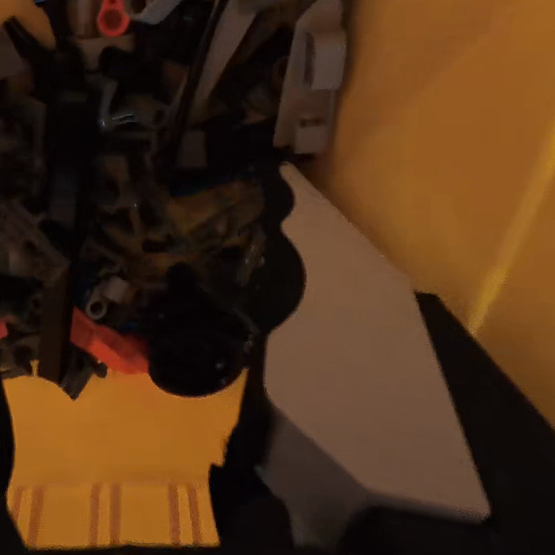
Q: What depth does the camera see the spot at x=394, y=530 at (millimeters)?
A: about 68 mm
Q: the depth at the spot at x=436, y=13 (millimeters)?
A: about 109 mm
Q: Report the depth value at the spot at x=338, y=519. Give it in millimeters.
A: about 73 mm
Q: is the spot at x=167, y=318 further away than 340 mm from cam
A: no
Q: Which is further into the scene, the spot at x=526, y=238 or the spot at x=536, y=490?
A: the spot at x=526, y=238
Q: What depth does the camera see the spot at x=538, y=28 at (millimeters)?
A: about 89 mm
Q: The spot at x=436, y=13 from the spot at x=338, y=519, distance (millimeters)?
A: about 89 mm
